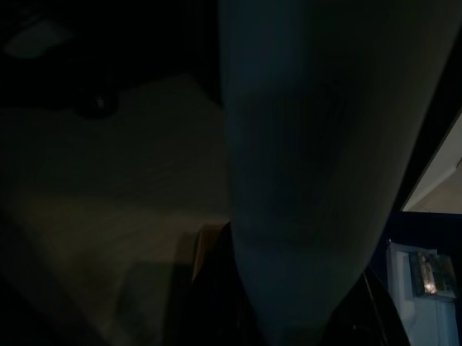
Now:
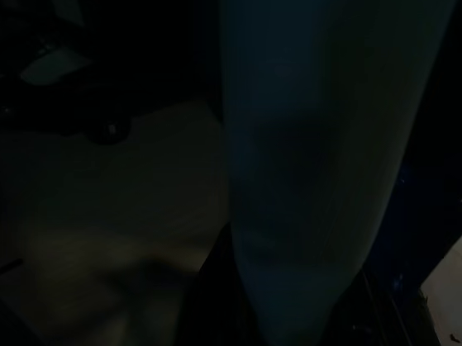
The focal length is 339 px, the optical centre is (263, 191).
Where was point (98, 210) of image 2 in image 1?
[89, 181]
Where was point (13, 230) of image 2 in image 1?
[9, 201]
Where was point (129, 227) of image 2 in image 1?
[119, 197]
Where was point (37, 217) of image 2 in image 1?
[31, 188]
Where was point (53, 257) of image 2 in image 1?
[48, 225]
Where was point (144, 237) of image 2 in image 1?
[133, 206]
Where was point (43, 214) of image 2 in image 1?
[36, 185]
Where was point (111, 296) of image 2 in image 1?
[104, 260]
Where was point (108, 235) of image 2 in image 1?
[100, 204]
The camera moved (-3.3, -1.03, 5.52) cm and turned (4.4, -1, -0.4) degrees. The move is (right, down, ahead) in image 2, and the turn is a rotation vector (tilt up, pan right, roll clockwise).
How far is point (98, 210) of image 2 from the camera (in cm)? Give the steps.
Same point in image 1: (89, 181)
Lens distortion: small
Corrected for the turn = (89, 181) rotated by (-4.4, 1, 0.4) degrees = (96, 206)
Shift in y = 206 − 210 = -4 px, too small to triangulate
Depth by eye ≈ 92.3 cm
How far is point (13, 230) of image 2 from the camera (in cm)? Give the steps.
Same point in image 1: (9, 201)
Lens distortion: small
Corrected for the turn = (9, 201) rotated by (-4.4, 1, 0.4) degrees = (17, 225)
Shift in y = 225 − 230 = -5 px, too small to triangulate
Depth by eye ≈ 87.4 cm
